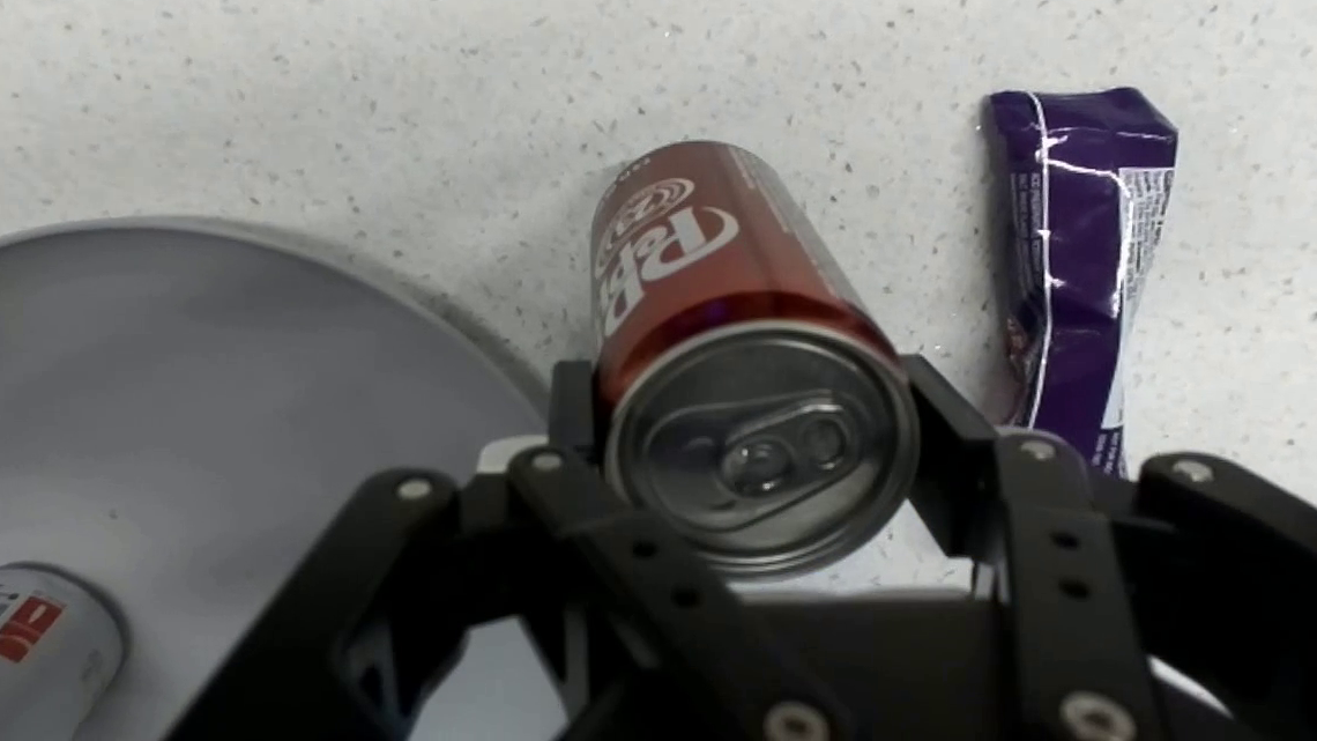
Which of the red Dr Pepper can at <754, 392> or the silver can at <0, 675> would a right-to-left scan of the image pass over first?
the red Dr Pepper can
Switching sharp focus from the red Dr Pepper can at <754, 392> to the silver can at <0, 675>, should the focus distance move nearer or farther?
farther
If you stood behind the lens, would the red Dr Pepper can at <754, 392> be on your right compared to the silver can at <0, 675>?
yes
